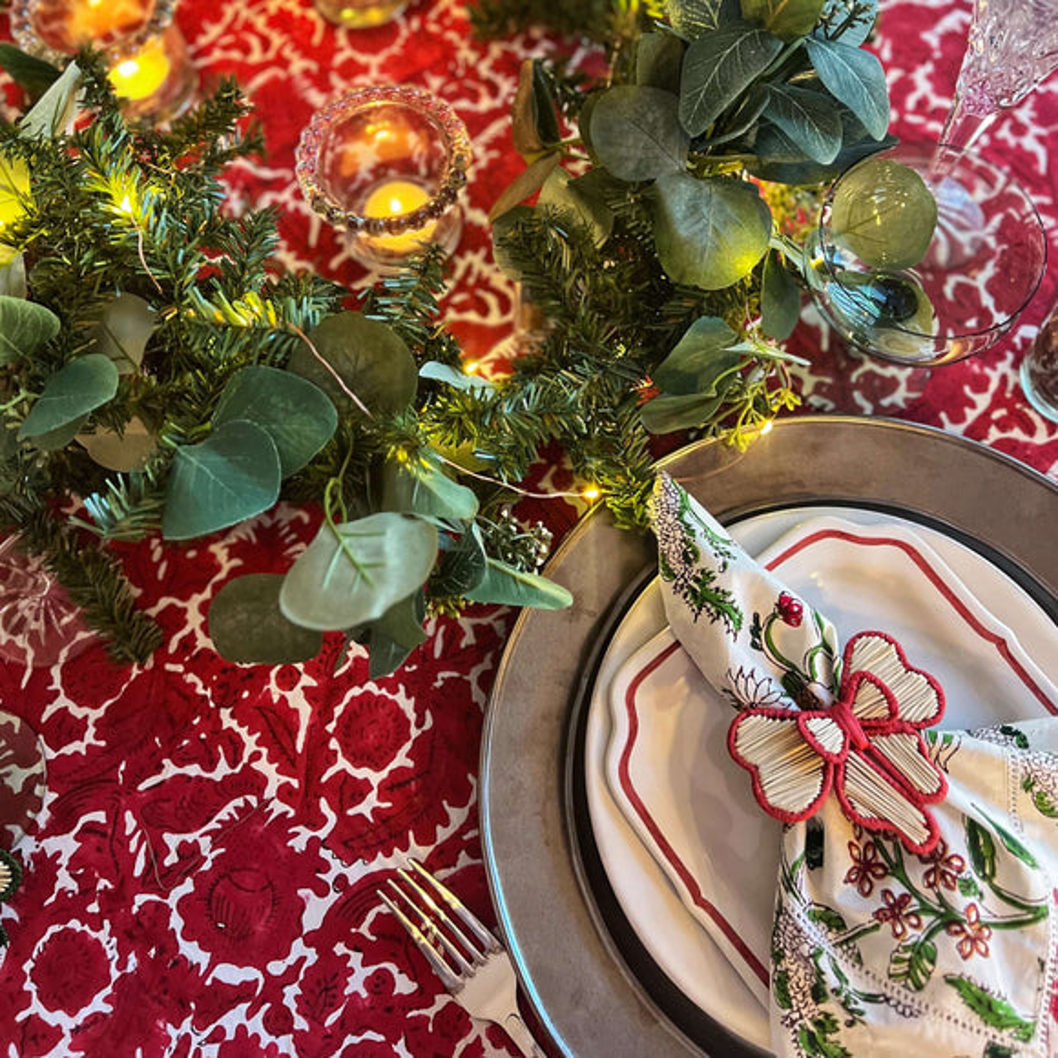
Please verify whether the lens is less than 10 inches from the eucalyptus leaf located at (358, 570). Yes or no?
No
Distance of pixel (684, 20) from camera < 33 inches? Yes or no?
Yes
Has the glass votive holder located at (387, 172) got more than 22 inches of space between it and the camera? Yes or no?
Yes
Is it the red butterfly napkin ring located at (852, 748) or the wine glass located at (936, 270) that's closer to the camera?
red butterfly napkin ring
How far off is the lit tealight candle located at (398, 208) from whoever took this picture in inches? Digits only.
29.8
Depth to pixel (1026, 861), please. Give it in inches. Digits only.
22.7
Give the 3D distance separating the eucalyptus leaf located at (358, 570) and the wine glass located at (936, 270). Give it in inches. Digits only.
14.6
